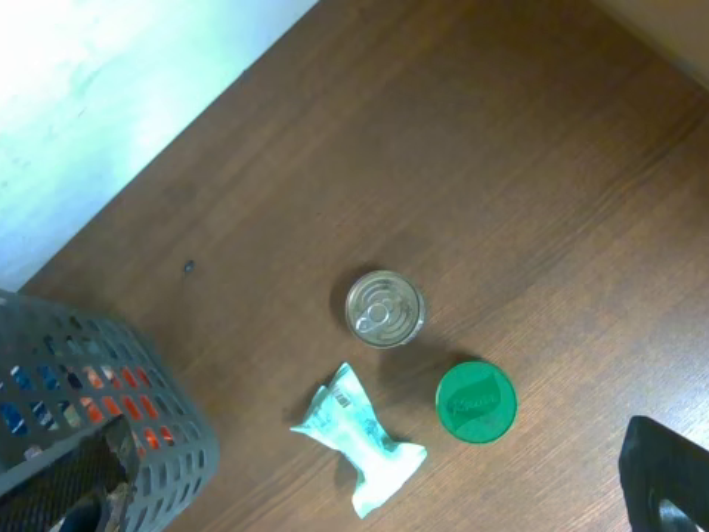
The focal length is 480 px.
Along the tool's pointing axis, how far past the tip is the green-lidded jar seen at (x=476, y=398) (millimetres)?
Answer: 237 millimetres
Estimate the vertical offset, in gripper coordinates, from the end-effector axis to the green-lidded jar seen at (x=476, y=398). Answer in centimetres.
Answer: down: 18.9 centimetres
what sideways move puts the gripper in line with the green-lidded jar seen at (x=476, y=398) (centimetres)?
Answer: right: 7.5 centimetres
